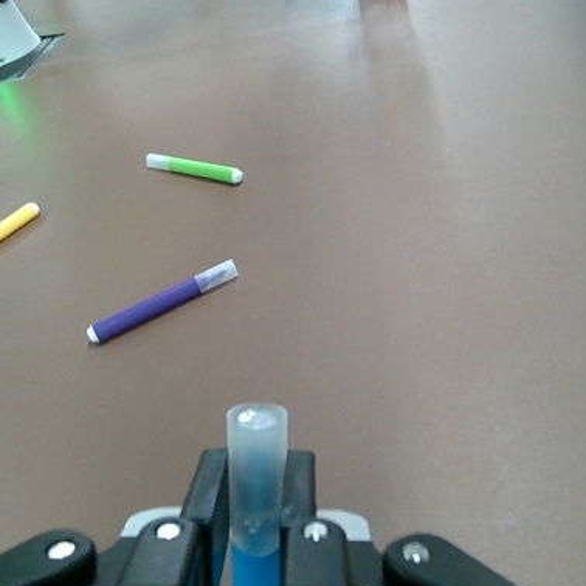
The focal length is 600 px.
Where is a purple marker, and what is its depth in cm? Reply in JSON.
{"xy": [179, 293], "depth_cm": 49.6}
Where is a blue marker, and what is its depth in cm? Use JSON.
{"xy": [255, 425], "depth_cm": 14.2}
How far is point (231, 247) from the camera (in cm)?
54.3
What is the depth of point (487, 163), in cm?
56.3
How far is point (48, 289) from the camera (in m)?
0.551
